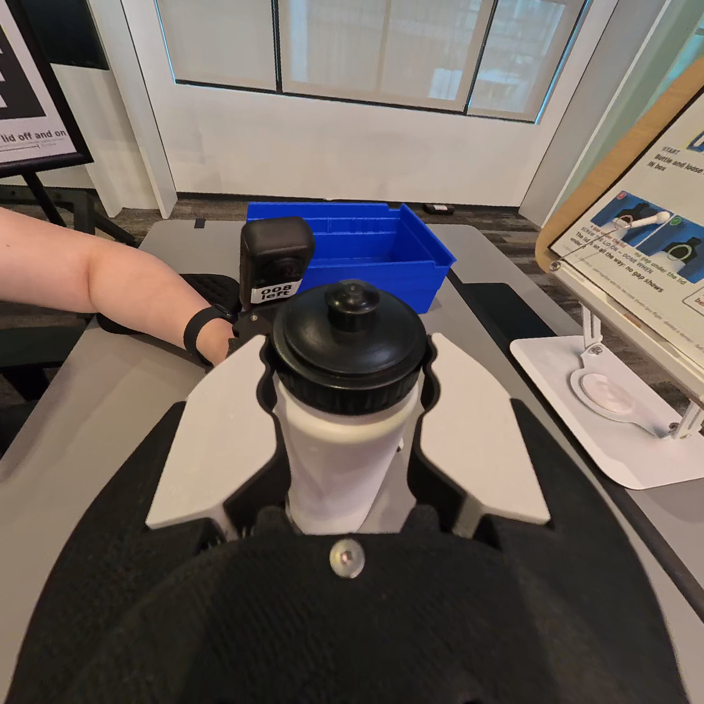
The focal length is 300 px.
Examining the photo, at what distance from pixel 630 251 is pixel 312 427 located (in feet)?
1.196

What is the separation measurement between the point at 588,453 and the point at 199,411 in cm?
40.5

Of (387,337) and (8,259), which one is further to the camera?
(8,259)

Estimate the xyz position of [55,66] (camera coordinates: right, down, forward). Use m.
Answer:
(-1.731, -1.669, 1.727)

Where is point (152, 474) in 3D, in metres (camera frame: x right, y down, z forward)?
(-0.046, 0.028, 0.068)

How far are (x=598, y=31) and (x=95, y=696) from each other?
3.882 metres

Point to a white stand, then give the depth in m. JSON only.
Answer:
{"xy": [609, 419], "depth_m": 0.367}

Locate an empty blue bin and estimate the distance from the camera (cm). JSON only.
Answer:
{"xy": [381, 274], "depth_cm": 40.1}

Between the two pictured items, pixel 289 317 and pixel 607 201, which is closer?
pixel 289 317

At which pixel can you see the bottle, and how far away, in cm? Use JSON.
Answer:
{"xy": [335, 457], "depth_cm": 13.8}

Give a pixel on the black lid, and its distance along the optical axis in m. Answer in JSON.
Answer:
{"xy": [362, 354], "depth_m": 0.114}

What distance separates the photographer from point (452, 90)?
7.958 feet

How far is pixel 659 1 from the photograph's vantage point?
194.6cm

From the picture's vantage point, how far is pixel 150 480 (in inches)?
2.63

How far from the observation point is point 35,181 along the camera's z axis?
2.171ft

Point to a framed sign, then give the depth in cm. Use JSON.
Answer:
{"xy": [22, 95], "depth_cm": 58.6}

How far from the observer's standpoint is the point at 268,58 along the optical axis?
6.817 ft

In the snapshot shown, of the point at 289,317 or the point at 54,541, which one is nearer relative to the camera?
the point at 289,317

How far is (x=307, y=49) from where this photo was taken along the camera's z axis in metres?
2.091

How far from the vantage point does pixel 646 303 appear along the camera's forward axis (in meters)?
0.274

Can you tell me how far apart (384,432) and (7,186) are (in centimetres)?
196.3

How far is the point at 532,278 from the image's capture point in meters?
2.167
